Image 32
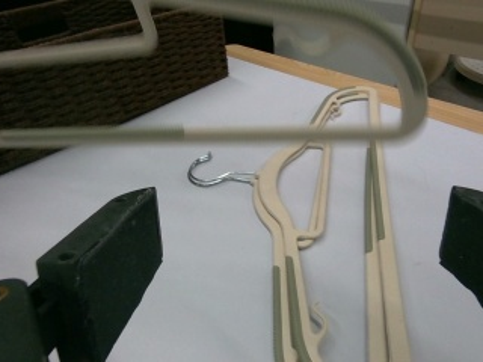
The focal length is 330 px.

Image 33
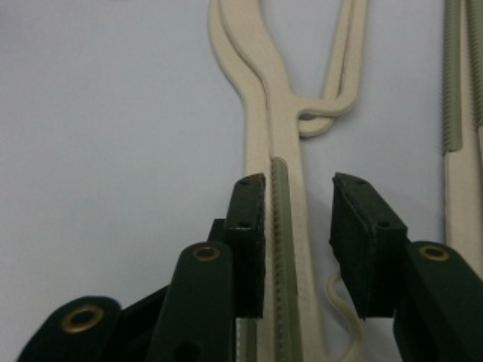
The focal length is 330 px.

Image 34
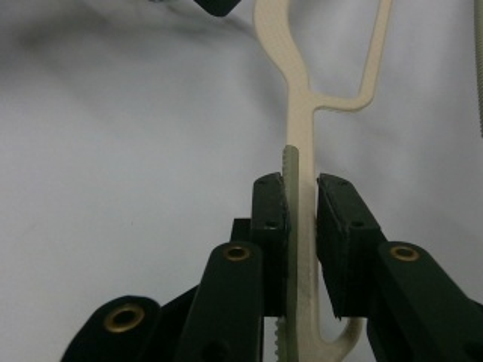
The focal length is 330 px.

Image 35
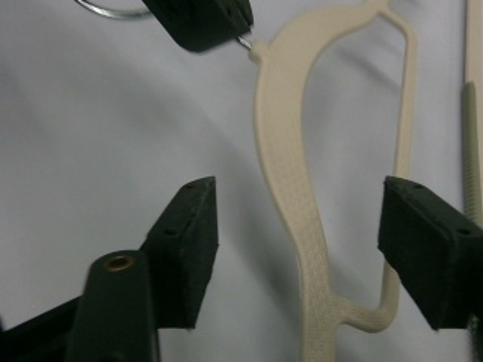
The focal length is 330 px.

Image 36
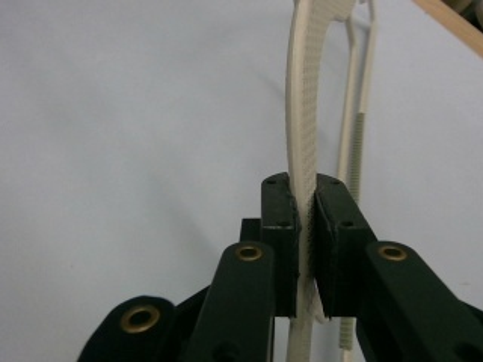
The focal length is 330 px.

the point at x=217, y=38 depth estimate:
251 mm
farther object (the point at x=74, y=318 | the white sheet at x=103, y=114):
The white sheet at x=103, y=114
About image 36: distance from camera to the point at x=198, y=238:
172 mm
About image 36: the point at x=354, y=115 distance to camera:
236 mm
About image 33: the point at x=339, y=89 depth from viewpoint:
138 mm
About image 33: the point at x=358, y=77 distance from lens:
138 mm
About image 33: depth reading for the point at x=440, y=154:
122 mm
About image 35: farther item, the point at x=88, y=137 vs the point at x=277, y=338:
The point at x=88, y=137
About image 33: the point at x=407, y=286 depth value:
64 mm
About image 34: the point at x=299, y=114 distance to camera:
110 mm
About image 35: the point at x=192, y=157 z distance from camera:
159 mm
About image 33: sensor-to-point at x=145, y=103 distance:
148 mm
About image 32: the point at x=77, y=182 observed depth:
392 mm
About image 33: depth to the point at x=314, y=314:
87 mm
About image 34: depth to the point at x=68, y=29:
234 mm
